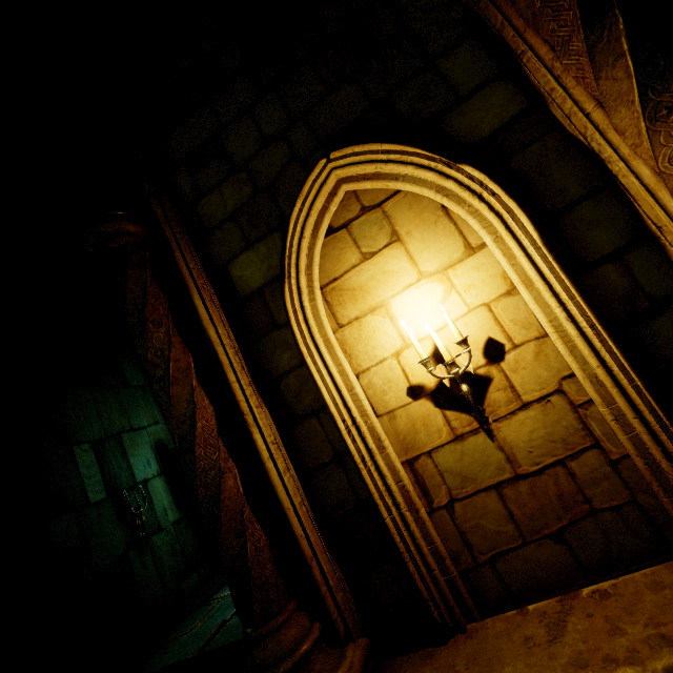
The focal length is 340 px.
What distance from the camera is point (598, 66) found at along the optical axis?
2.20 meters

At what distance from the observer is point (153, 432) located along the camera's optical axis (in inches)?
308

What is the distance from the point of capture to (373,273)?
3.15 m

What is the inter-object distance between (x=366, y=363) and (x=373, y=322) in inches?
15.2

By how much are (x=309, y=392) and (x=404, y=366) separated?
886 millimetres

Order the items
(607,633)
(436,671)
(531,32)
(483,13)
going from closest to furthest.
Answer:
1. (607,633)
2. (436,671)
3. (531,32)
4. (483,13)

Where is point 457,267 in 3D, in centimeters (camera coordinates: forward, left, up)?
(294, -106, 60)

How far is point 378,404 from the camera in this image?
3.07 metres

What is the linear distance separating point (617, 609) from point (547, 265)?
229 cm

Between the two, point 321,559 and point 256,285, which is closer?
point 321,559

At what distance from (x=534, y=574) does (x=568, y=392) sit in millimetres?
1433

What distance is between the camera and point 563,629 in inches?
85.4

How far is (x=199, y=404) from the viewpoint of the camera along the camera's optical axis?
120 inches

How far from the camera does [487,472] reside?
2.76 m

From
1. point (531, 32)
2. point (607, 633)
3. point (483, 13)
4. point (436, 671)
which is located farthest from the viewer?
point (483, 13)

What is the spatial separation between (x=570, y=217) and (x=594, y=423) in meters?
1.56

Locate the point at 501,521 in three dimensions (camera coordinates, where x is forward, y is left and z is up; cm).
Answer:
(271, -132, -148)

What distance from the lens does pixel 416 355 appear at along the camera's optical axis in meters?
2.99

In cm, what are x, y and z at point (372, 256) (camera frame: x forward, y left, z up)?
(317, -34, 76)

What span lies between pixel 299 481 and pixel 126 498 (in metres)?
5.23

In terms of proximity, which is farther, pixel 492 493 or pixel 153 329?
pixel 153 329

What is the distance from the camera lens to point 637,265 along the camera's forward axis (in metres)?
2.36

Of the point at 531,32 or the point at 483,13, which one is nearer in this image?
the point at 531,32
